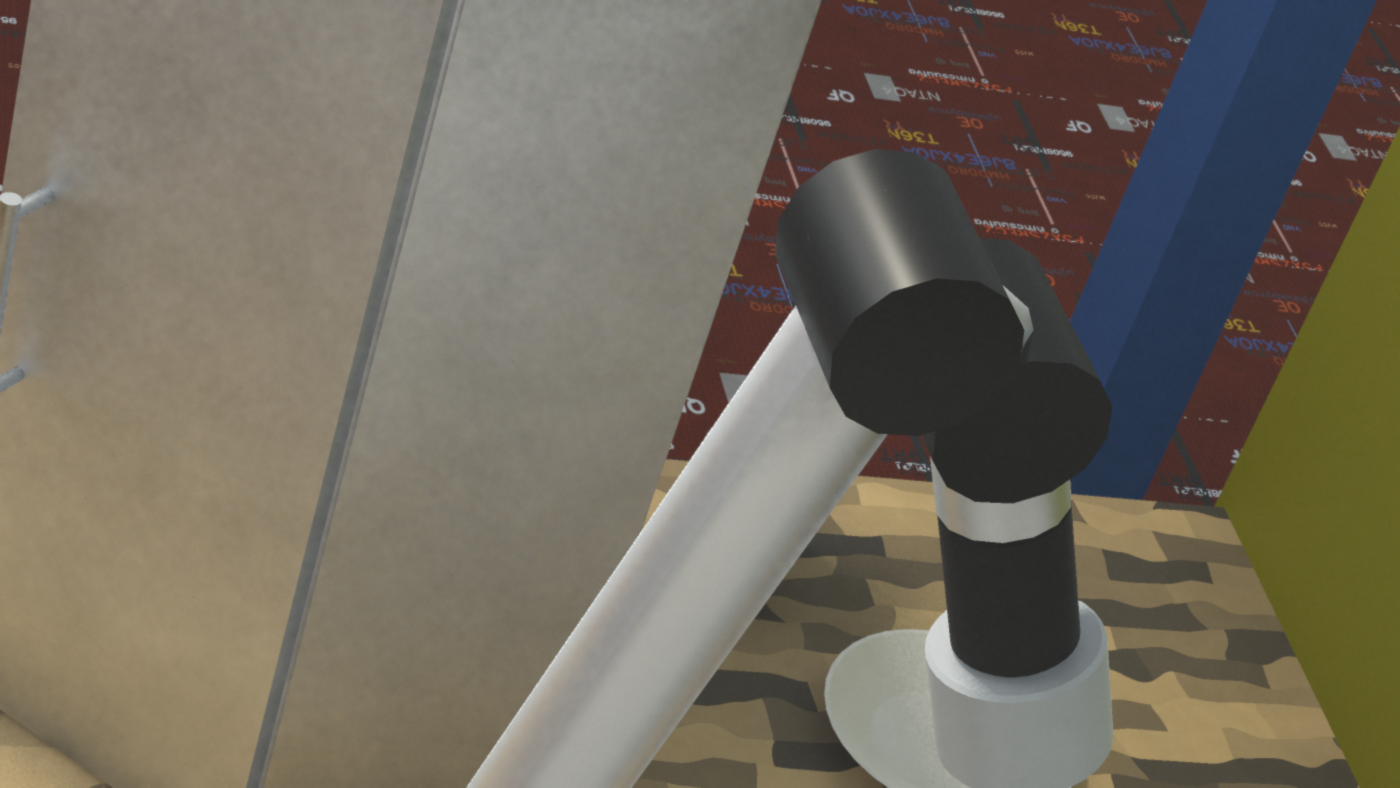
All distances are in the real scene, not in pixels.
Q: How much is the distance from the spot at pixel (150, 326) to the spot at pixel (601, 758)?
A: 39 centimeters
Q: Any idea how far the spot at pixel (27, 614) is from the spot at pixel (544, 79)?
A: 50 centimeters
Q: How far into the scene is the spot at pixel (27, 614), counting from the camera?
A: 164 centimeters
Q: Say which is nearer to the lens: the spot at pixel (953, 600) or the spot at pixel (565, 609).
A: The spot at pixel (953, 600)
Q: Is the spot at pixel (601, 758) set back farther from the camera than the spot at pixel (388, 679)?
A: No
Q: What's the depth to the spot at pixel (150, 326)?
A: 150 centimeters
